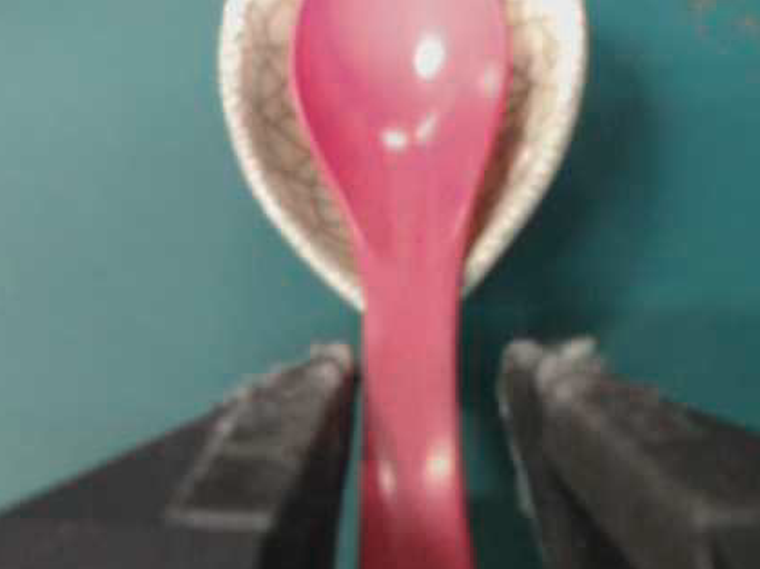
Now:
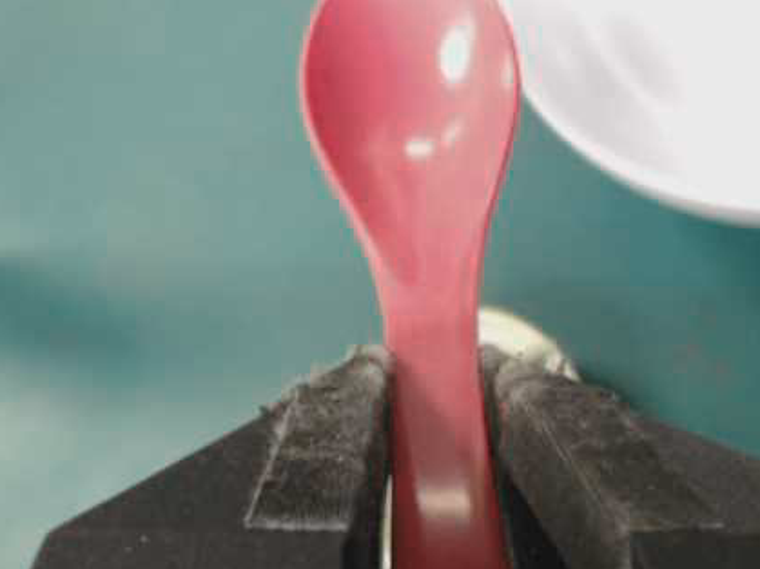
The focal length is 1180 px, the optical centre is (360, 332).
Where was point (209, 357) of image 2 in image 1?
out of view
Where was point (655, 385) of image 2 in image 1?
[676, 47]
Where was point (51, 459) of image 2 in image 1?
out of view
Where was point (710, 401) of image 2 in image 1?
[751, 72]
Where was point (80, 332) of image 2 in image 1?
out of view
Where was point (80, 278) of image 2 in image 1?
out of view
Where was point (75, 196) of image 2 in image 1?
out of view
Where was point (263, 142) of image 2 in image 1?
out of view
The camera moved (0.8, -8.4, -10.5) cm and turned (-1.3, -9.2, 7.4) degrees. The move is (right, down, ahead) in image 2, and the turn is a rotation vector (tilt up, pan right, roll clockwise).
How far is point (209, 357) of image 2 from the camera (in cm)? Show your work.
In image 1: out of view, so can't triangulate
Depth by eye ≈ 36.2 cm
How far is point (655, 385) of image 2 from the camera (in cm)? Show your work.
In image 1: (676, 47)
Lens distortion: small
Without the rotation = (676, 47) rotated by (1.3, 9.2, -7.4) degrees = (847, -52)
Parallax in y = -52 - 385 = -437 px
Pixels from centre = -52 - 332 = -384 px
Depth = (focal length × move down - pixels from centre × move ahead) / parallax = (1180 × (-8.4) - (-384) × (-10.5)) / (-437) = (-9912 - 4032) / (-437) = -13944 / (-437) = 31.9 cm
